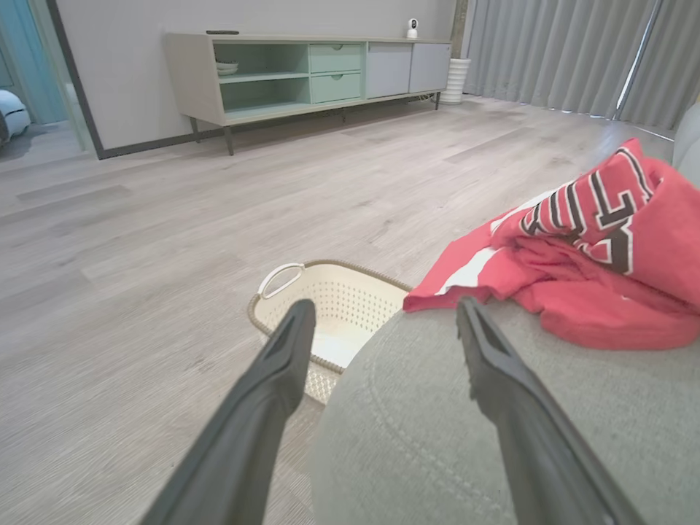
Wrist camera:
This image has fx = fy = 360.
Can you tell me which is farther away, point x=65, y=276 or point x=574, y=292?

point x=65, y=276

How do point x=509, y=151 and point x=407, y=195 compare, which is closer to the camera?

point x=407, y=195

From this vantage point, how far off is point x=99, y=232?

about 1.169 m

